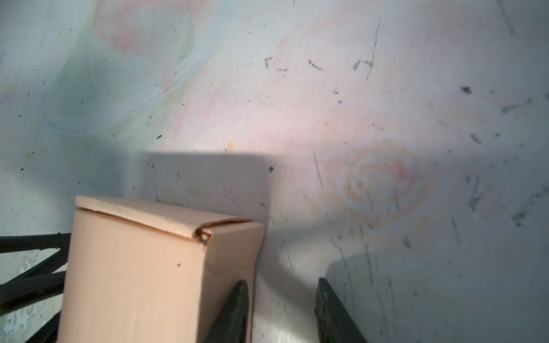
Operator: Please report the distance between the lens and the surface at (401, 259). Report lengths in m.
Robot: Around 0.087 m.
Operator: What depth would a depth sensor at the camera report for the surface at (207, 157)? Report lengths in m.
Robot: Roughly 0.135 m.
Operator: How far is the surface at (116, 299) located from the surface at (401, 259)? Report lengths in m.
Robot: Somewhere around 0.136 m.
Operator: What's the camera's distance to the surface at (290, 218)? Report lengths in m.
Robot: Its depth is about 0.108 m.
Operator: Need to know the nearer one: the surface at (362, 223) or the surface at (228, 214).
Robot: It's the surface at (362, 223).
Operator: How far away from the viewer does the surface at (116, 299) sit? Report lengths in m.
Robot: 0.093 m.
